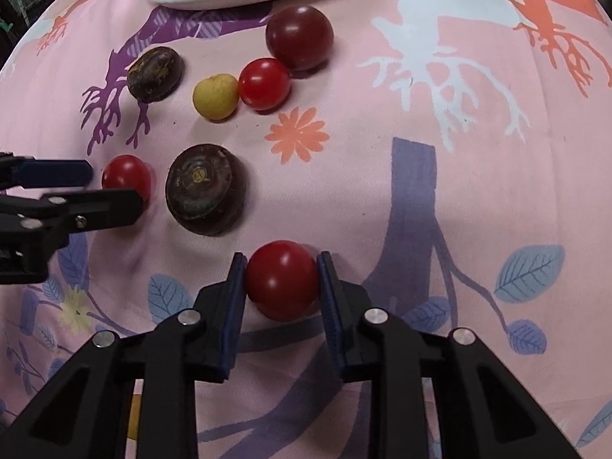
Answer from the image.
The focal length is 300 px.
If objects were handed over in order from the top of the image to the bottom, which of the dark wrinkled fruit @ (155, 74) or the dark tomato @ (281, 272) would be handed over last? The dark tomato
If a flash went off at the camera, which object would its light reach last, the dark wrinkled fruit @ (155, 74) or the dark tomato @ (281, 272)? The dark wrinkled fruit
If the dark wrinkled fruit @ (155, 74) were pushed to the right in the image, would it end up nearer the photo's centre? Yes
If the left and right halves of the photo were swapped, would the dark wrinkled fruit @ (155, 74) end up in the right half? Yes
